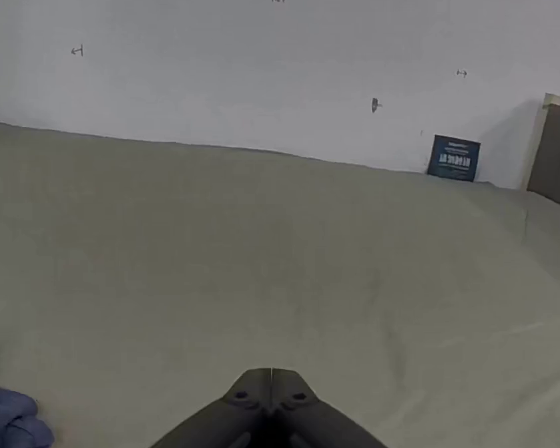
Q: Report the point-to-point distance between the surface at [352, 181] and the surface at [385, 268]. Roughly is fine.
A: 416 mm
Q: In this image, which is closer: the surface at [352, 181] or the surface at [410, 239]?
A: The surface at [410, 239]
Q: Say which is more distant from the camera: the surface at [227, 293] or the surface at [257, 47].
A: The surface at [257, 47]
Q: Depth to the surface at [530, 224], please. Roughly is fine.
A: 771 mm
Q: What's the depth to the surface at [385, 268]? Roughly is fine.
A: 547 mm
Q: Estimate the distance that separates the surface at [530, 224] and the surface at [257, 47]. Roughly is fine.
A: 888 mm
